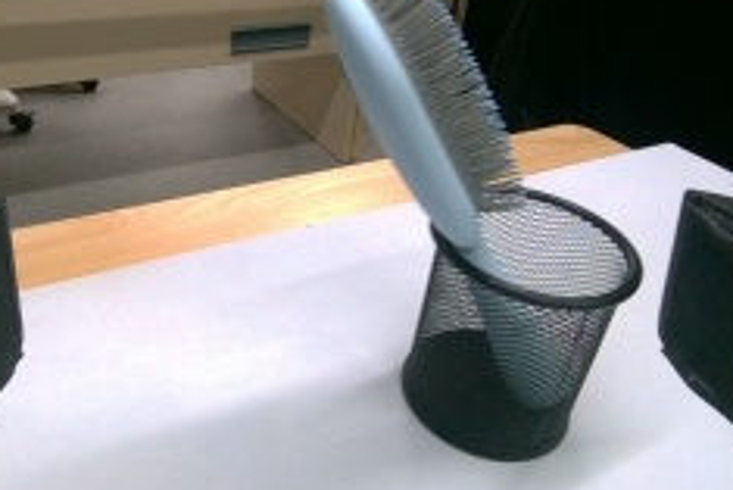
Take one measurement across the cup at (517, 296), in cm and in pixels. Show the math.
Real size: about 12.7 cm
Opposite edges: (447, 441), (565, 200)
Size in pixels = sqrt((565 - 447)^2 + (441 - 200)^2) = 268 px
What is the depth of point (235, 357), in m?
0.35
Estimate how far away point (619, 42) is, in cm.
150.7
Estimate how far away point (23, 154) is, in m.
1.79
